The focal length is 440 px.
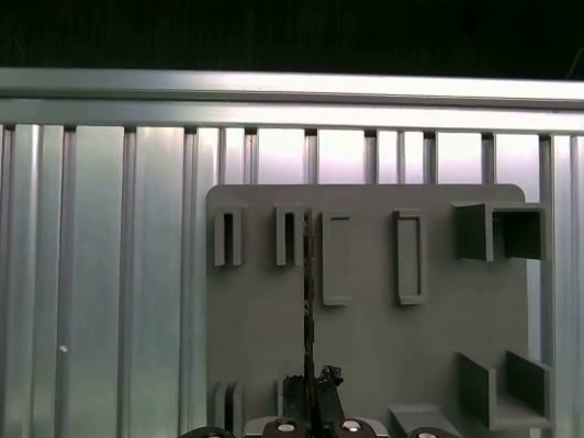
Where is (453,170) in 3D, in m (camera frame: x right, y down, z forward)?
(0.107, -0.032, 0.290)

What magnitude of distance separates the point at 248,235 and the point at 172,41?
94.2 cm

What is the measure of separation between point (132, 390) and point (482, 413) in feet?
0.697

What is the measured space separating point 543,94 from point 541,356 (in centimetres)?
17.4

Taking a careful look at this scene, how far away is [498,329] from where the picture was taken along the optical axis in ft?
0.925

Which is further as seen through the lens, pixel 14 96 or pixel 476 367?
pixel 14 96

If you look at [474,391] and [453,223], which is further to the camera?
[453,223]

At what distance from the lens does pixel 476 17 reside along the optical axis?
111.9cm

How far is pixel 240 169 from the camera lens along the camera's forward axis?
28.2 centimetres

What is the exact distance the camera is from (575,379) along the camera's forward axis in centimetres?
29.2

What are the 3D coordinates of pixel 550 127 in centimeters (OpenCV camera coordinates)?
(17.4, -6.1, 29.4)

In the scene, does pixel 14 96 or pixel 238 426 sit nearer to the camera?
pixel 238 426

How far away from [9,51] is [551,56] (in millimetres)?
1372

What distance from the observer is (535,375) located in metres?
0.254

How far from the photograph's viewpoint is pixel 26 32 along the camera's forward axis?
1038 mm

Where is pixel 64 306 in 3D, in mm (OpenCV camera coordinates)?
(-146, 56, 275)

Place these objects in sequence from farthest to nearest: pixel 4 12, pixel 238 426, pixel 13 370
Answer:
pixel 4 12, pixel 13 370, pixel 238 426

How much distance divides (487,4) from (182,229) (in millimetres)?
1167

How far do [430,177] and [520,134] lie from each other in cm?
6.7

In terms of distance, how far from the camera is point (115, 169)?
0.910 feet

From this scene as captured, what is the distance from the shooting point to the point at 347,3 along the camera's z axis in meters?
1.094

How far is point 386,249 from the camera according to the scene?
11.01 inches

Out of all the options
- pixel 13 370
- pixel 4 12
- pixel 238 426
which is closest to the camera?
pixel 238 426
